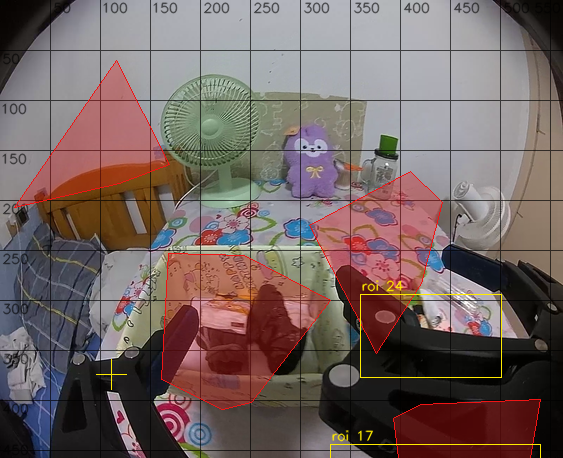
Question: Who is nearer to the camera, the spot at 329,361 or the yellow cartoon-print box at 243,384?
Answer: the yellow cartoon-print box at 243,384

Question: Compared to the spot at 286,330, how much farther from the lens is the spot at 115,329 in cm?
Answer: 5.6 cm

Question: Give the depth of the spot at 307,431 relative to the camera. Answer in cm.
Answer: 16.0 cm

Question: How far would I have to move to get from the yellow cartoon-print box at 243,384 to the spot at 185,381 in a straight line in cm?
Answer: 4.8 cm

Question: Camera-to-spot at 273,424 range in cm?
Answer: 16.7 cm

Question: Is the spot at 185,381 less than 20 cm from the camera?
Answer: yes

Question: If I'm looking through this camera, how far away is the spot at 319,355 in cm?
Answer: 19.8 cm

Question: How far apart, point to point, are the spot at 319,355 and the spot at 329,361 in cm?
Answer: 3.1 cm

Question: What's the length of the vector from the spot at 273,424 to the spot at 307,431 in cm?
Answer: 3.6 cm

